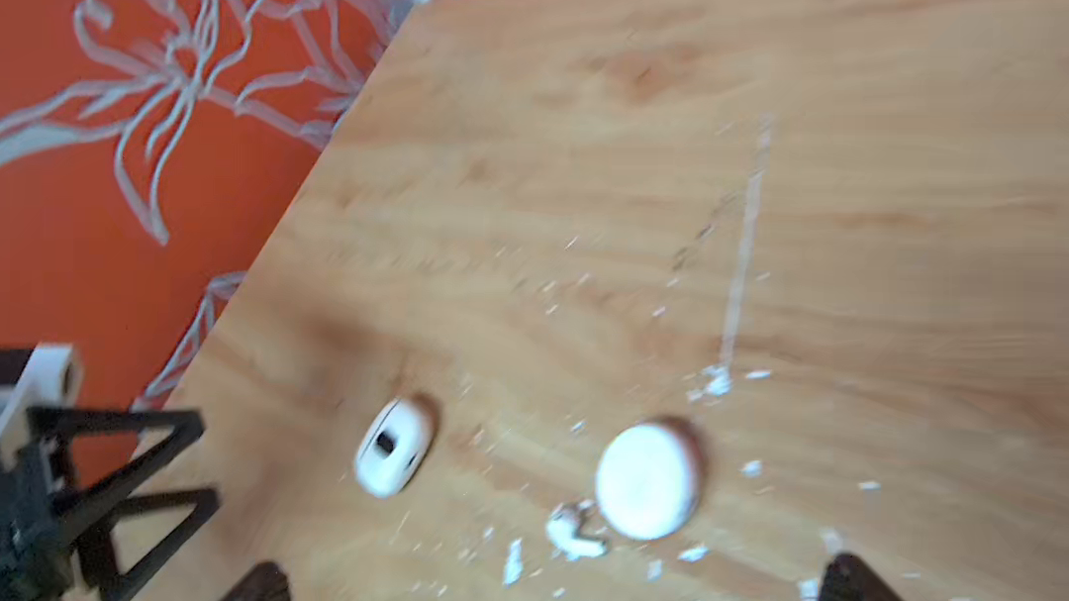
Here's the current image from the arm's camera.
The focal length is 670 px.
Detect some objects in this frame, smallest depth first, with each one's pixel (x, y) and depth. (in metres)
- white round object: [647, 478]; 0.310 m
- small white plastic piece: [563, 529]; 0.338 m
- small white plastic piece: [394, 445]; 0.428 m

